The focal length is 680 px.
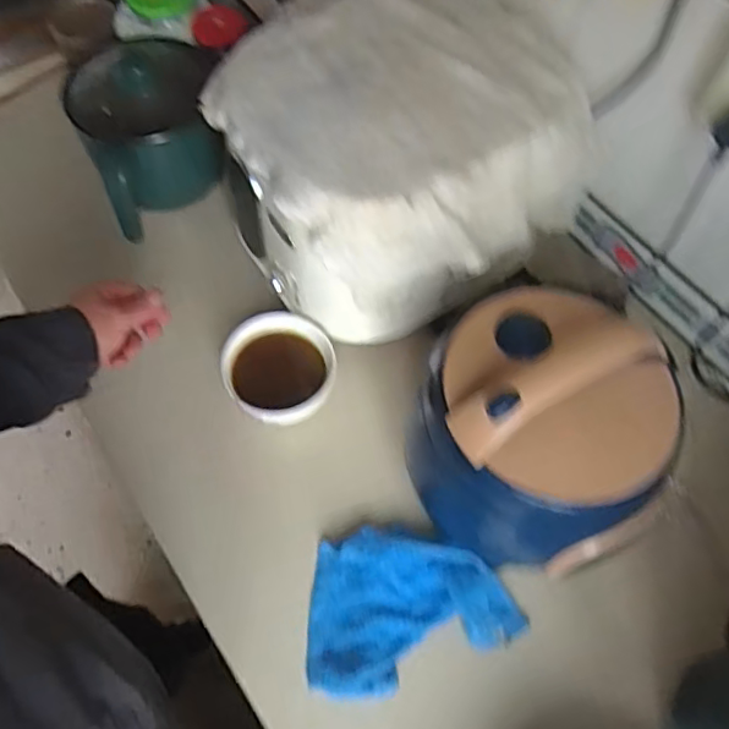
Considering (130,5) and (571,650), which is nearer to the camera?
(571,650)

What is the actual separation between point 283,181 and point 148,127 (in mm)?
229

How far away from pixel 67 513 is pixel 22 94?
0.819m

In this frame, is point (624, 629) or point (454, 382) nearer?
point (454, 382)

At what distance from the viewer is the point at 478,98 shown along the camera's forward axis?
0.599m

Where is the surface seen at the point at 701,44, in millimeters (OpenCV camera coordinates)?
(276, -262, 559)

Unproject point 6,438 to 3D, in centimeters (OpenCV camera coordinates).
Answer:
(-74.2, 15.4, 141.4)

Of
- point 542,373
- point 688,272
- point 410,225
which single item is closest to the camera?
point 542,373

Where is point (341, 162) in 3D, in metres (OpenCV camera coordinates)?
(-0.019, -0.170, 0.574)

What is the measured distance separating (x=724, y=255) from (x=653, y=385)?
0.208 meters

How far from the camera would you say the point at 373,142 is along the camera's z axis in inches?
22.86

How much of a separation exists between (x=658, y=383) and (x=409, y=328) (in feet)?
0.905

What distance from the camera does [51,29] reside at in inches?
33.00

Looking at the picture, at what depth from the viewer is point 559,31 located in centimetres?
67.7

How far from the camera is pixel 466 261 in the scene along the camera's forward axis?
58.6 cm

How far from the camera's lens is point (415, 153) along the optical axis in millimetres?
572

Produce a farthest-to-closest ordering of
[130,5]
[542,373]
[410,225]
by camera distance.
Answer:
[130,5], [410,225], [542,373]

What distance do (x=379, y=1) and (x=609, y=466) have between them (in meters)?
0.476

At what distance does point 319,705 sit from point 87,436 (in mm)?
1026

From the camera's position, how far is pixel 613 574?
627 millimetres

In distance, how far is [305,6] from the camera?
2.159 feet

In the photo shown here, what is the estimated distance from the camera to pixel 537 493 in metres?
0.478

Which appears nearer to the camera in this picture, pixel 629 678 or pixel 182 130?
pixel 629 678
